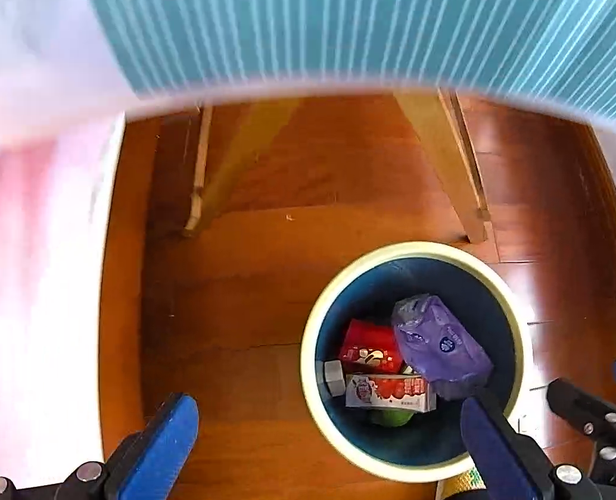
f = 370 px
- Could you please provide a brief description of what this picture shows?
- The picture looks down past a gripper at a round bin with a pale rim, holding a purple wrapper and red and white packaging, on a reddish-brown wooden floor.
- does the spot at [421, 285] sit closer to the lens than the wooden floor @ [255, 313] does
- Yes.
- Of the spot at [270, 44] and the spot at [351, 157], which has the smaller depth?
- Depth-wise, of the spot at [270, 44] and the spot at [351, 157], the nearer is the spot at [270, 44].
- The spot at [324, 308] — depth?
- In camera coordinates, the spot at [324, 308] has a depth of 33.4cm.
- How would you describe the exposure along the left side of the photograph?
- The left side is very bright and appears overexposed.
- How far is the spot at [266, 406] from me, looking through this camera?
- Relative to the camera, the spot at [266, 406] sits at a depth of 52.2cm.
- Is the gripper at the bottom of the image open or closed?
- The gripper is open, with its two fingers held well apart.
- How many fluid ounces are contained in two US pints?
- 32 US fluid ounces
